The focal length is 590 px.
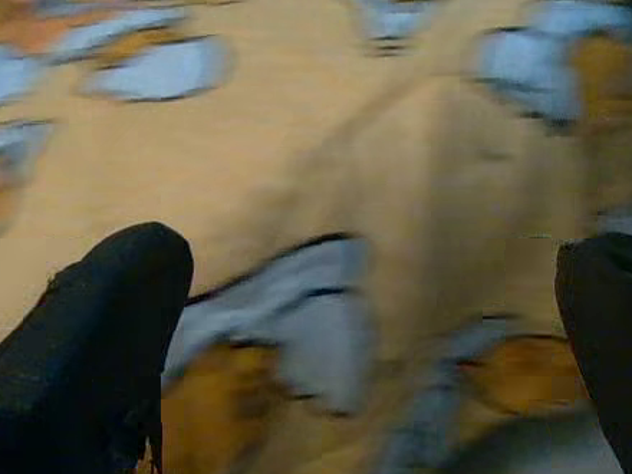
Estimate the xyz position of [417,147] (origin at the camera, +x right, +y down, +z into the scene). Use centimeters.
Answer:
(7.8, -6.8, 44.8)

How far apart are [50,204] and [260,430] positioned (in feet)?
0.684

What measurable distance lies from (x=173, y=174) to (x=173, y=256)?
323 mm

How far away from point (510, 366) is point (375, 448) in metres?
0.198

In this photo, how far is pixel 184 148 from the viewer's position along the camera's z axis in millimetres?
423

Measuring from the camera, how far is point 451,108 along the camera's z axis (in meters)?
0.470

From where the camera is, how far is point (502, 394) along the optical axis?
0.637 meters

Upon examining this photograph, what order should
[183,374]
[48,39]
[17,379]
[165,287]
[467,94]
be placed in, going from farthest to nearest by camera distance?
[48,39] → [467,94] → [183,374] → [165,287] → [17,379]

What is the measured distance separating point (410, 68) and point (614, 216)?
33.5 cm

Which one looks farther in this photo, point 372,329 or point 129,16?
point 129,16

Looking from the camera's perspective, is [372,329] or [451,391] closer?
[372,329]

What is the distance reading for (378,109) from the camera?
457 mm

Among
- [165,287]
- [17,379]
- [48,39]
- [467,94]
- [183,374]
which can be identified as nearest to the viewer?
[17,379]

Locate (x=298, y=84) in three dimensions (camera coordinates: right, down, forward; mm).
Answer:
(-14, -124, 476)

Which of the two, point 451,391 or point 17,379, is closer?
point 17,379

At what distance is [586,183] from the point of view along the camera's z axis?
58.5 centimetres

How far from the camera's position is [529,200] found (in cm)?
50.9

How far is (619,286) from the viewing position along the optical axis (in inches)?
3.21

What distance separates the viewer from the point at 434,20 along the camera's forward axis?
0.533 m

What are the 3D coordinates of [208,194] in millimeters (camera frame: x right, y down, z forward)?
(-71, -28, 395)

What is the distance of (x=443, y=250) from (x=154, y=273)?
382 millimetres

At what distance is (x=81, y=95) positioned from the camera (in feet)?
1.610

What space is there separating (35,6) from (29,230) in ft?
1.579
